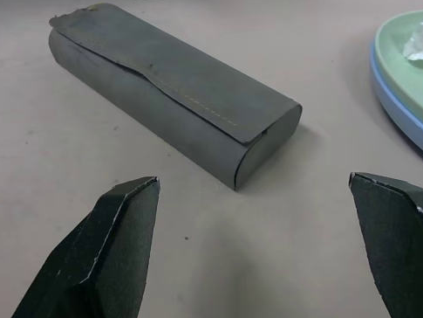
Operator: Has the blue plate near (416, 124) got more than 0.35 m of space between it and the camera?
Robot: nope
Operator: Give me the range from the camera to the closed grey case near (171, 86). Answer in m. Leave out the unit.
Robot: 0.170
Operator: Is the spot at (79, 252) more than 0.03 m from where the picture was taken?
Robot: yep
Operator: What distance is there between the closed grey case near (171, 86) and the blue plate near (416, 124) (m)? Leave out the unit.
Robot: 0.124
Operator: Find the depth of the spot at (157, 194). Answer in m. Leave out the unit.
Robot: 0.107
Operator: hey which is further back, the spot at (32, 56) or the spot at (378, 164)
Robot: spot at (32, 56)
Operator: is the spot at (273, 73) more distant from the lens than the spot at (36, 183)
Robot: yep
